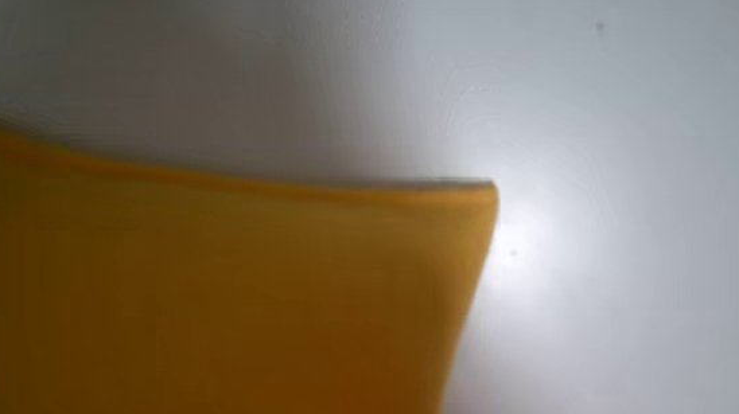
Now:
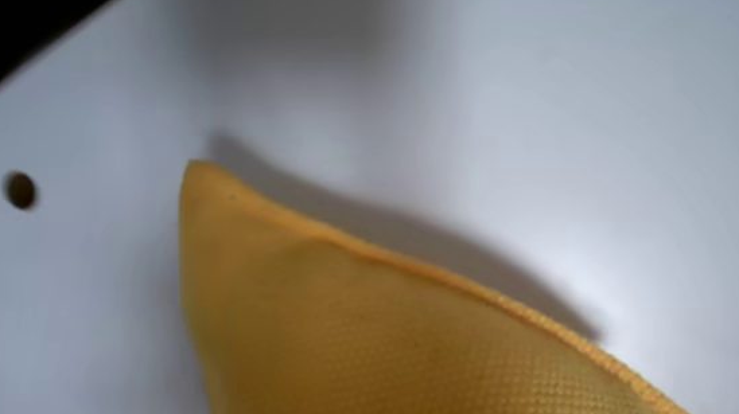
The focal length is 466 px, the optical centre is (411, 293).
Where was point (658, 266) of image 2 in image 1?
[661, 265]
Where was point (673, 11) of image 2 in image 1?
[718, 2]
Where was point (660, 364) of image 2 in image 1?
[647, 352]
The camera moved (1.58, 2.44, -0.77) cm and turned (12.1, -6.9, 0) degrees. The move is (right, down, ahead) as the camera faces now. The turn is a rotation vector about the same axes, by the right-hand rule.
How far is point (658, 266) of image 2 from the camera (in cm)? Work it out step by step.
Same point in image 1: (661, 265)
Lens distortion: small
Corrected for the turn = (661, 265) rotated by (-12.1, 6.9, 0) degrees = (742, 366)
Shift in y = 366 - 266 = 100 px
Pixels from centre = 366 - 293 = 73 px
Depth = (focal length × move down - pixels from centre × move ahead) / shift = (466 × 2.44 - 73 × (-0.77)) / 100 = (1137.04 - (-56.21)) / 100 = 1193.25 / 100 = 11.9 cm
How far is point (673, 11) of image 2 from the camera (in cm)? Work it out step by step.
Same point in image 1: (718, 2)
Lens distortion: small
Corrected for the turn = (718, 2) rotated by (-12.1, 6.9, 0) degrees = (767, 106)
Shift in y = 106 - 11 = 95 px
Pixels from centre = 106 - 293 = -187 px
Depth = (focal length × move down - pixels from centre × move ahead) / shift = (466 × 2.44 - (-187) × (-0.77)) / 95 = (1137.04 - 143.99) / 95 = 993.05 / 95 = 10.5 cm
